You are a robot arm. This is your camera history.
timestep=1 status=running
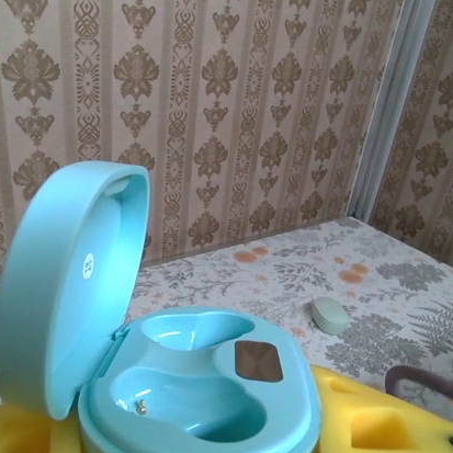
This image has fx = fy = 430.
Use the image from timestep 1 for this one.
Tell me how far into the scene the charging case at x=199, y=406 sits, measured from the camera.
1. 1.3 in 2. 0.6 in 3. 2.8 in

3

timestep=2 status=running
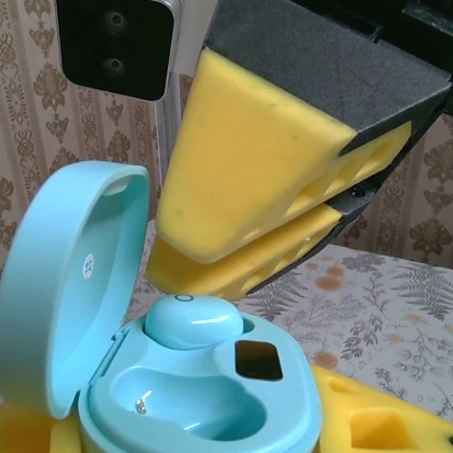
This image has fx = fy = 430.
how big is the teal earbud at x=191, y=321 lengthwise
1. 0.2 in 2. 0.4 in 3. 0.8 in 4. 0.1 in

3

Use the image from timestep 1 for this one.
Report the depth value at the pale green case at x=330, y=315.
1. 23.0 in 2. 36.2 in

1

